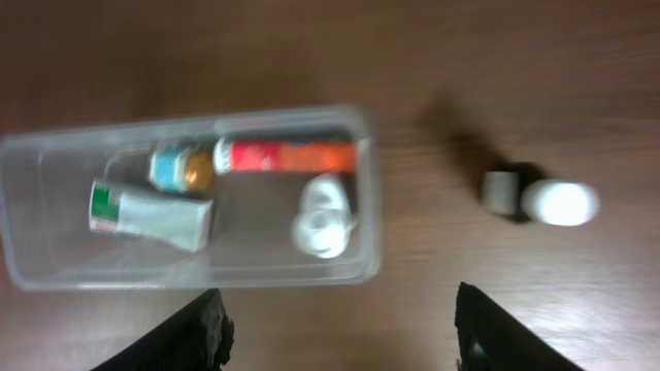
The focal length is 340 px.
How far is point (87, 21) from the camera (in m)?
0.372
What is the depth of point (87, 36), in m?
0.373
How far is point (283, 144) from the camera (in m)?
0.320
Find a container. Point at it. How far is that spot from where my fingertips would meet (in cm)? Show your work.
Where the fingertips would meet: pixel (326, 307), depth ≈ 9.5 cm
Container: pixel (63, 257), depth ≈ 39.5 cm
Forward = object depth - fingertip depth = 39.5 - 9.5 = 30.0 cm
Right of the fingertips ≈ -31.4 cm
Down from the fingertips ≈ 5.2 cm
Straight-line distance = √(forward² + right² + down²) = √(30.0² + (-31.4)² + 5.2²) = 43.7 cm
